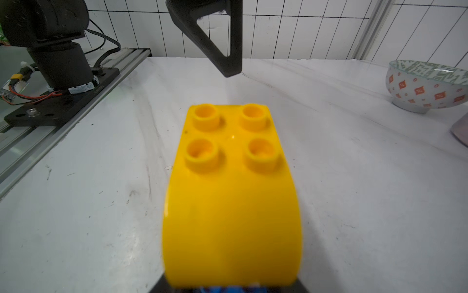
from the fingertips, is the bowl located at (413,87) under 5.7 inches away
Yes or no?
No
